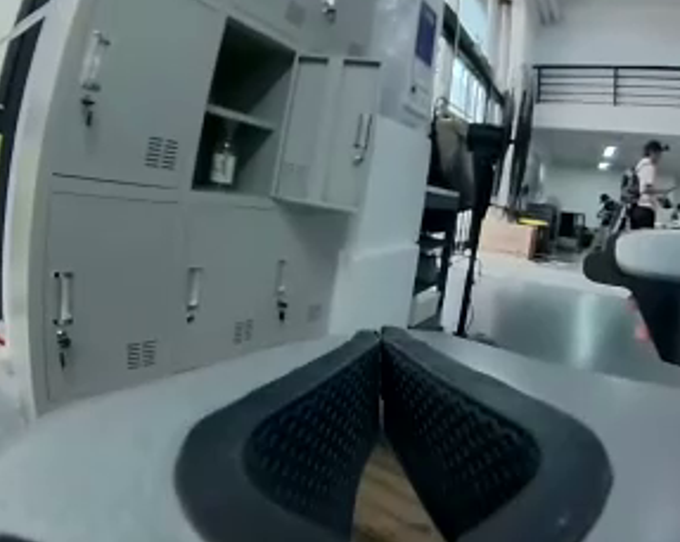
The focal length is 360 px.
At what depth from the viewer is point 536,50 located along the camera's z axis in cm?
493.9

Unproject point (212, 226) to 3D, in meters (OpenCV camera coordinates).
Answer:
(-0.306, -0.097, 0.839)

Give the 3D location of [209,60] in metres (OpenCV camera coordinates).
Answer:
(-0.303, -0.451, 0.679)

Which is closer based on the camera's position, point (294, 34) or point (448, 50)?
point (294, 34)

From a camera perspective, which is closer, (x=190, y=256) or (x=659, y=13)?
(x=190, y=256)

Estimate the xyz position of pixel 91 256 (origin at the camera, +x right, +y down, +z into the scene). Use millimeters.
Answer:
(-481, -2, 640)

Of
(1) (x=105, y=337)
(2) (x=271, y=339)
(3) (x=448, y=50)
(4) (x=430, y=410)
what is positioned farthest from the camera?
(3) (x=448, y=50)

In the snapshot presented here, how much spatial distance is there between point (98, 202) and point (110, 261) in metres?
0.123

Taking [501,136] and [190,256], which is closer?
[190,256]

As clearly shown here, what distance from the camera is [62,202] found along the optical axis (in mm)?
565

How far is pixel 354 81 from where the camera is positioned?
33.43 inches

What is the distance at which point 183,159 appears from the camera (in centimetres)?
72.5

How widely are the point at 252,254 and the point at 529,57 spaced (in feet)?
20.832

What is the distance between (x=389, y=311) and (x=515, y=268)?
2601 mm

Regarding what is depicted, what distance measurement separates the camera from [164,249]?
761 millimetres

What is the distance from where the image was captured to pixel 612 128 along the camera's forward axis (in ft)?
15.390

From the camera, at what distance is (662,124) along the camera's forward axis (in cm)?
424.9

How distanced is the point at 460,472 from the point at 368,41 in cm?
129.1

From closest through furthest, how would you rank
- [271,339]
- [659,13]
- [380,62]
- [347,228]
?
[380,62] < [271,339] < [347,228] < [659,13]

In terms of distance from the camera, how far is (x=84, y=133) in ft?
1.807

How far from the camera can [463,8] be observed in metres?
3.164

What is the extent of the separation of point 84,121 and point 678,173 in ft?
24.941

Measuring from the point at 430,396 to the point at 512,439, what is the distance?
0.028 metres
